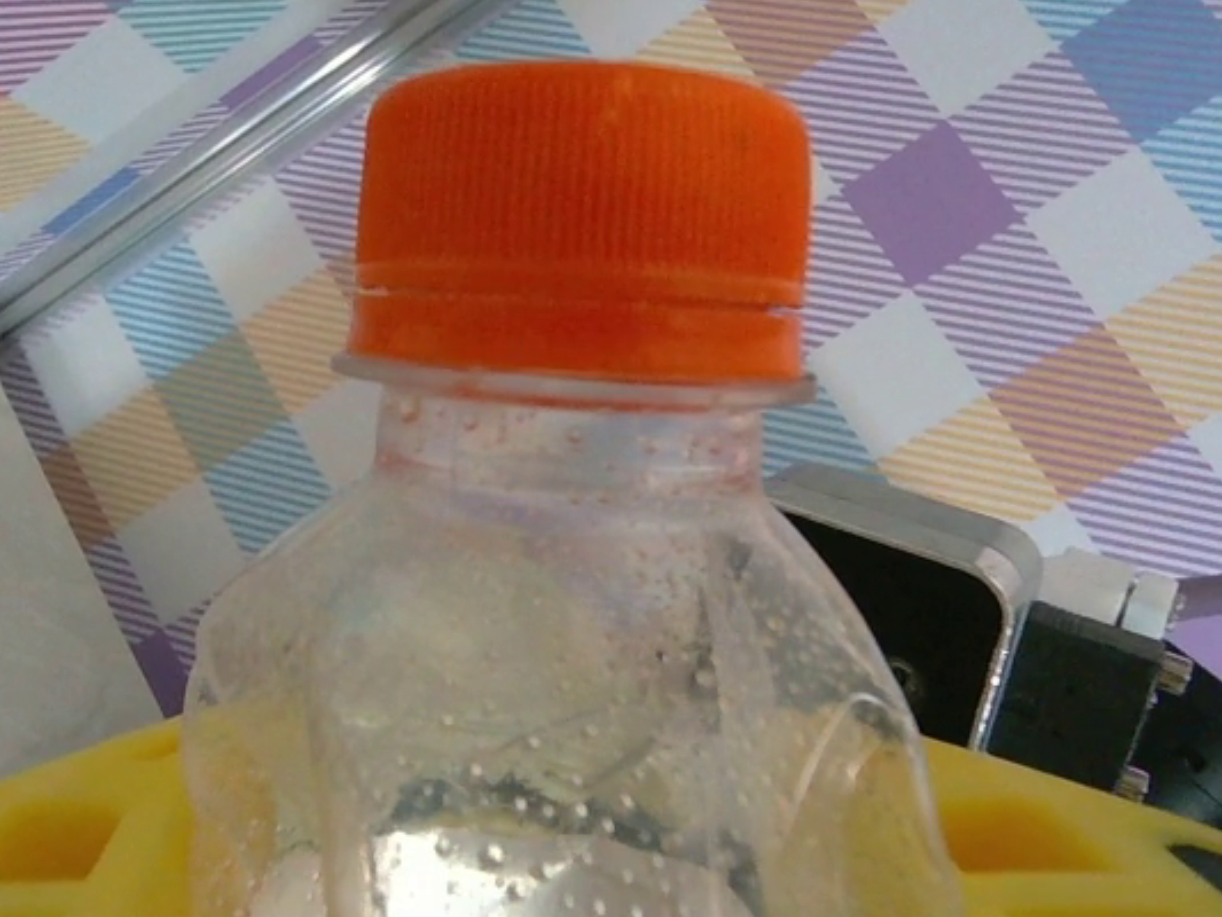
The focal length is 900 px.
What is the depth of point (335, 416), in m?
0.704
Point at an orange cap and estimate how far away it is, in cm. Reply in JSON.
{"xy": [583, 207], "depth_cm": 6.6}
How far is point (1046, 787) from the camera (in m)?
0.071
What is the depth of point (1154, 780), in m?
0.172
